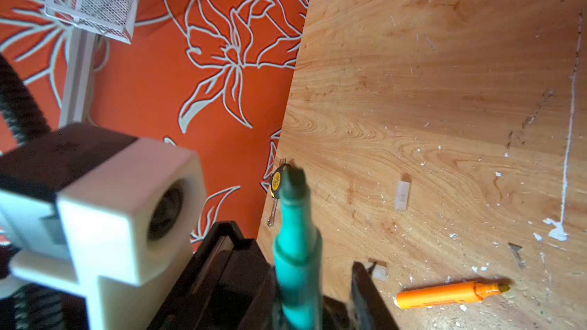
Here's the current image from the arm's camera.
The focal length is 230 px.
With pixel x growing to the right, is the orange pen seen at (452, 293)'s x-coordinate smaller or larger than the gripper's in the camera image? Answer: larger
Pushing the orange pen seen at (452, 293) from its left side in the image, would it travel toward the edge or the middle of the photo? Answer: the edge
